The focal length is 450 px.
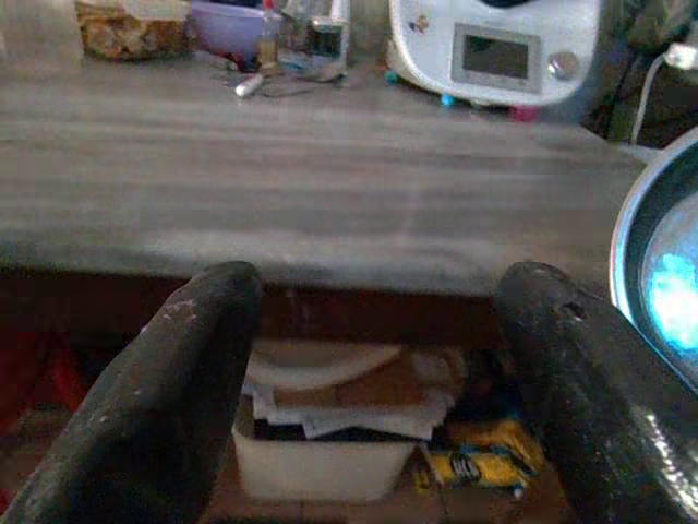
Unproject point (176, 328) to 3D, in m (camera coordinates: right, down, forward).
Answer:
(-0.027, 0.011, 0.068)

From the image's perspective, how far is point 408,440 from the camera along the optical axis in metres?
0.685

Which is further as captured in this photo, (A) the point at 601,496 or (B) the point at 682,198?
(B) the point at 682,198

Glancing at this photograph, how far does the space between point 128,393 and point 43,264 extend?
0.189m

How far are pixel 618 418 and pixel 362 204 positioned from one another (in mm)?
223

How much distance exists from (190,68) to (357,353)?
46.5cm

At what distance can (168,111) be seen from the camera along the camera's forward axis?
1.309 ft

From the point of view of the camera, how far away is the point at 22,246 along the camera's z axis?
0.207 m

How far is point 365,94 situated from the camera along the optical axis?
536mm

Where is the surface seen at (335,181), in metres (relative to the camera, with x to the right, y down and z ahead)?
(-0.011, -0.051, 0.302)

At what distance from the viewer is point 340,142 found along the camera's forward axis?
1.230 feet

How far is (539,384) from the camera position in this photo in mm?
78

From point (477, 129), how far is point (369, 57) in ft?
1.067

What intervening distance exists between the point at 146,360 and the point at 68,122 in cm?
36.2

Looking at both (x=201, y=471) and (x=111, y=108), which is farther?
(x=111, y=108)

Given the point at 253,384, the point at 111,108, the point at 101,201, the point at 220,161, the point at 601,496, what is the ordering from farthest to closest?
the point at 253,384 → the point at 111,108 → the point at 220,161 → the point at 101,201 → the point at 601,496

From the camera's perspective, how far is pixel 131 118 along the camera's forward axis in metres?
0.372

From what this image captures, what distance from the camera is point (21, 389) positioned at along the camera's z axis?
49.0 centimetres

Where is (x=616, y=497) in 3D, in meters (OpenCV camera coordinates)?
(0.035, 0.032, 0.059)

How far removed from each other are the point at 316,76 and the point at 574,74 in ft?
1.063

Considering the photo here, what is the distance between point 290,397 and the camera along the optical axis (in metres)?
0.655

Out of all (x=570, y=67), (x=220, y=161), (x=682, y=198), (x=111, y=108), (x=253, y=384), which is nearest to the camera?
(x=682, y=198)

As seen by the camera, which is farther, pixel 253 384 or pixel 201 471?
pixel 253 384
